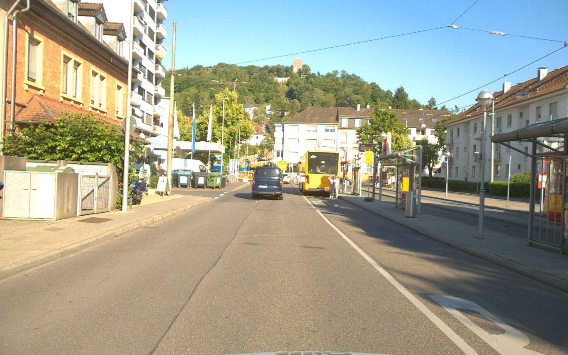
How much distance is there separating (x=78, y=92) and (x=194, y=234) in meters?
15.1

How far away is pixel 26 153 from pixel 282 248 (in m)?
12.0

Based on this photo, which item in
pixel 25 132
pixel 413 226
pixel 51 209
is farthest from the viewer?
pixel 25 132

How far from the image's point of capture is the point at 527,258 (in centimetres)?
943

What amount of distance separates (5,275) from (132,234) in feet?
18.4

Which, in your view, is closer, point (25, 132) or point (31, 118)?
point (25, 132)

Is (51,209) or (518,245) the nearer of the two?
(518,245)

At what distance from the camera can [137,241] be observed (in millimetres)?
11422

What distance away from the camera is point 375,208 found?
2294cm

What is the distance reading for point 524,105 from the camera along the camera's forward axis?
54.4 metres

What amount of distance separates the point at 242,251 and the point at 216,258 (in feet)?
3.12

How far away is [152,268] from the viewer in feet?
26.2

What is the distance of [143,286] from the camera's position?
6790 millimetres

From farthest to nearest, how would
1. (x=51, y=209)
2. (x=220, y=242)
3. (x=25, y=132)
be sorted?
1. (x=25, y=132)
2. (x=51, y=209)
3. (x=220, y=242)

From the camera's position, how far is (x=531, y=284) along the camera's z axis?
747 centimetres

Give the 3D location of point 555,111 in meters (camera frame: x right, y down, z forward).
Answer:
(27.00, -6.05, 48.29)

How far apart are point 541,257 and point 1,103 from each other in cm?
1780

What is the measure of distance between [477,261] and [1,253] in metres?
9.01

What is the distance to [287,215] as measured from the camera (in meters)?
19.0

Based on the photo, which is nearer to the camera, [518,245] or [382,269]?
[382,269]

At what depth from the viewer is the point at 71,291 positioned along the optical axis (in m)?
6.45

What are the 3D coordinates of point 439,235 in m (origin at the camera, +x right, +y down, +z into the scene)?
(4.17, 1.61, 13.21)

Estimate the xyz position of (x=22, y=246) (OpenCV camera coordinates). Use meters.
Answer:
(-5.15, 1.33, 9.26)
